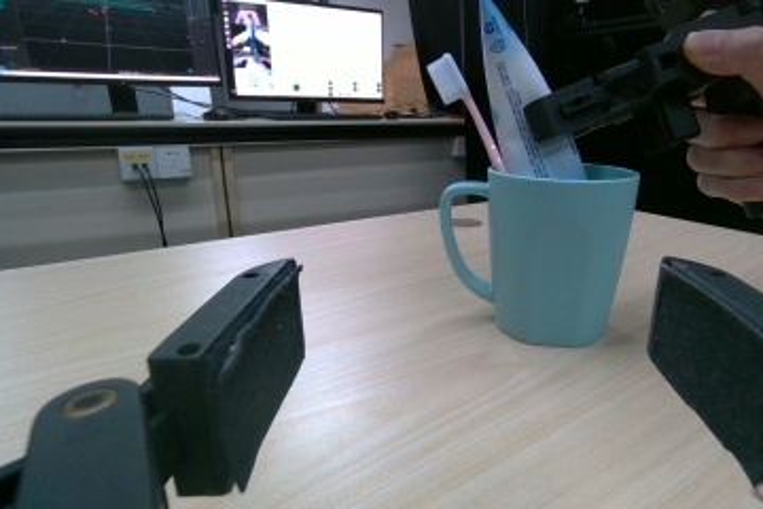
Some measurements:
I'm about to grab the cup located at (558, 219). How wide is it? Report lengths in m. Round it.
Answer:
0.11
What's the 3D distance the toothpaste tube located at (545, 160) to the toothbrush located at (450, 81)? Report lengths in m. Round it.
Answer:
0.07
